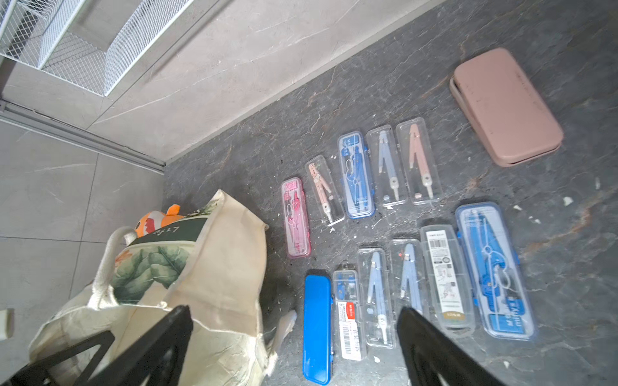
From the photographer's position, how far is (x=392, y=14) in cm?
46.8

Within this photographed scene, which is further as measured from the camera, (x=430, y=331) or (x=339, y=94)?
(x=339, y=94)

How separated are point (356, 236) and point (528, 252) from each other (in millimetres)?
229

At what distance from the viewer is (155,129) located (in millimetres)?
648

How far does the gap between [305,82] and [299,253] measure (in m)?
0.40

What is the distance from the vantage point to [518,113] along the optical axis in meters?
0.32

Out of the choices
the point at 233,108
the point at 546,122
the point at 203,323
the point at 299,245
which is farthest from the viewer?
the point at 233,108

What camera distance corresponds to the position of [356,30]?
0.48 metres

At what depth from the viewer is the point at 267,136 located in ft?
1.88

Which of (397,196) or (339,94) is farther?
(339,94)

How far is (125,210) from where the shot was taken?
2.211 ft

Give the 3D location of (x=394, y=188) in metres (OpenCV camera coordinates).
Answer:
(0.151, -0.008, 0.393)

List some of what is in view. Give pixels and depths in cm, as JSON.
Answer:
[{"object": "closed blue case", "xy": [317, 327], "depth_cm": 38.3}, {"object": "pink case", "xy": [505, 107], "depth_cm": 32.9}, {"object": "cream canvas bag", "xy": [213, 267], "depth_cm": 30.9}]

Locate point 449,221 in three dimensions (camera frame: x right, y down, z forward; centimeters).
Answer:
(21.7, 4.2, 34.4)

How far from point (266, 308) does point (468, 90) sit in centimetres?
52.4

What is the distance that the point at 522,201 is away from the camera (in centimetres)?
31.5

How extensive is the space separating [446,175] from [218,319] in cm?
39.1

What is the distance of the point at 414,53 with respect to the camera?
0.44 metres
